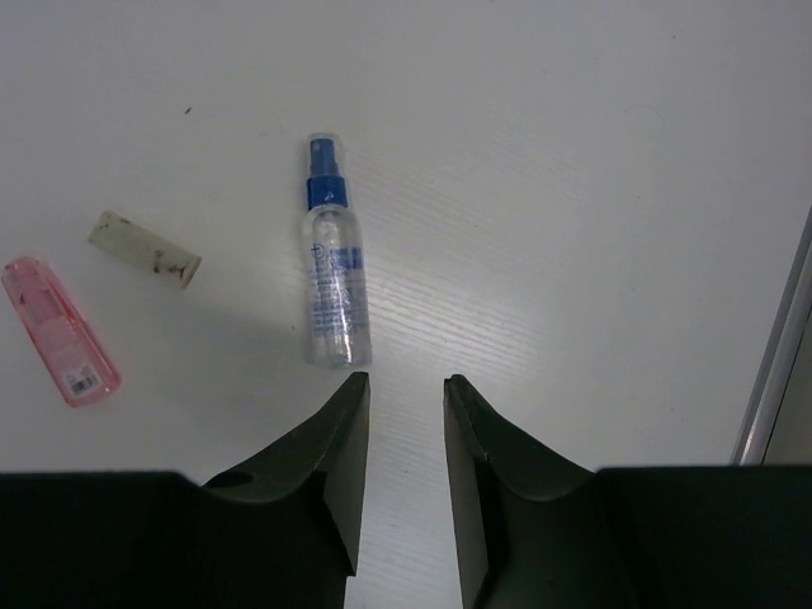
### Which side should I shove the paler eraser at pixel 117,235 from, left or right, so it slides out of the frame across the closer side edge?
right

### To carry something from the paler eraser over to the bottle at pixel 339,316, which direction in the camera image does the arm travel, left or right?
right

